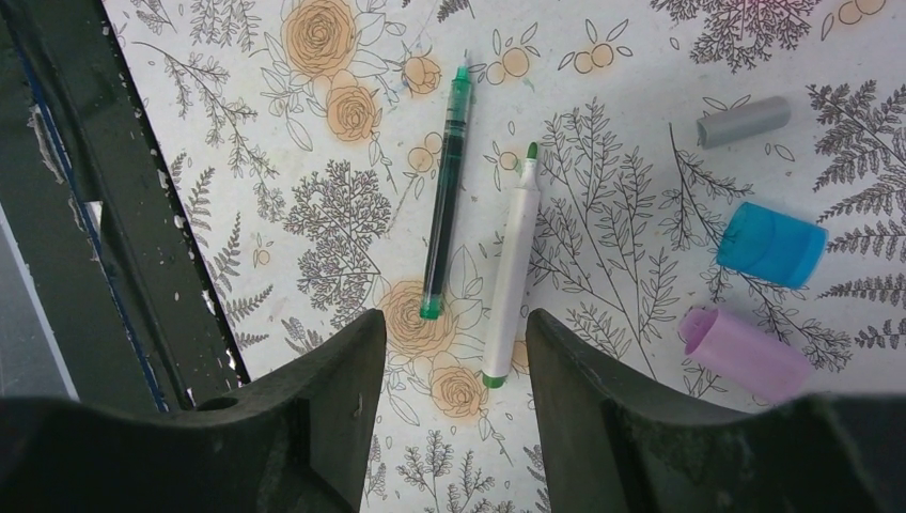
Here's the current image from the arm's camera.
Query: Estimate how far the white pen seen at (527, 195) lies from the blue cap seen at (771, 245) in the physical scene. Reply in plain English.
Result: Measured in 3D, the distance from the blue cap seen at (771, 245) to the white pen seen at (527, 195) is 9.6 cm.
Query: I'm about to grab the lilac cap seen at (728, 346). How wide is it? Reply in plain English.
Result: The real-world width of the lilac cap seen at (728, 346) is close to 2.1 cm.
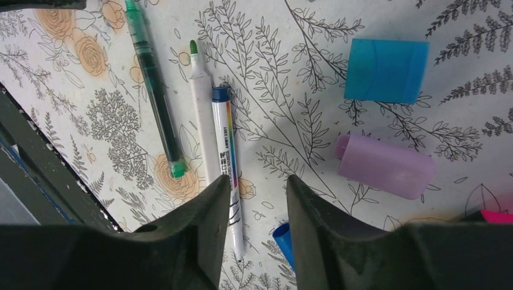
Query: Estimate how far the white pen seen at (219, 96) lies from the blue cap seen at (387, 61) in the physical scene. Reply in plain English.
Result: Measured in 3D, the distance from the blue cap seen at (387, 61) to the white pen seen at (219, 96) is 8.7 cm.
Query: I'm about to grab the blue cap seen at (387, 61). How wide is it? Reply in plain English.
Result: The real-world width of the blue cap seen at (387, 61) is close to 3.1 cm.
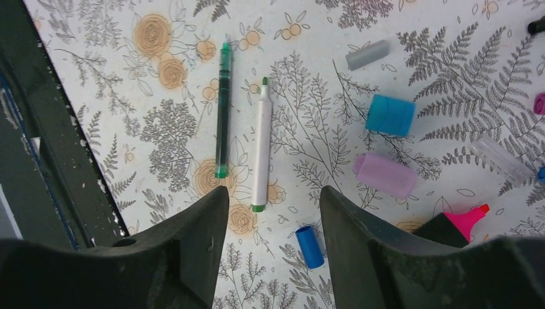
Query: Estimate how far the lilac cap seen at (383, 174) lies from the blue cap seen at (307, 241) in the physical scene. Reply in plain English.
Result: Measured in 3D, the distance from the blue cap seen at (307, 241) to the lilac cap seen at (383, 174) is 7.9 cm.
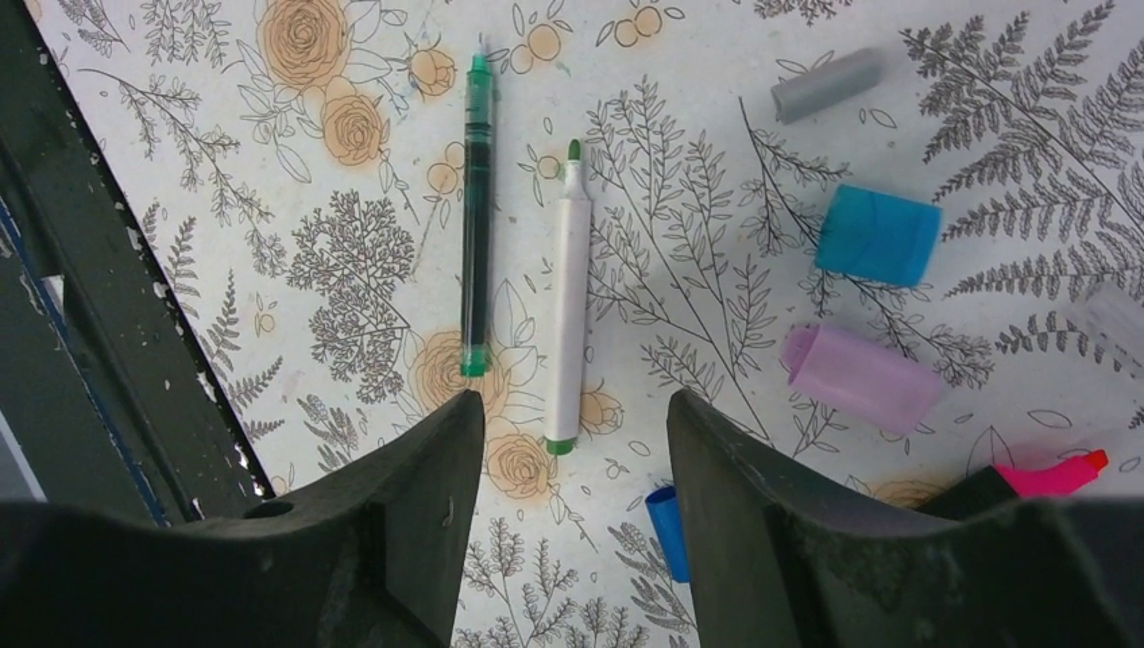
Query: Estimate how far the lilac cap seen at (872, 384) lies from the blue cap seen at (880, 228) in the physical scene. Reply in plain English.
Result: Measured in 3D, the distance from the blue cap seen at (880, 228) to the lilac cap seen at (872, 384) is 4.7 cm.
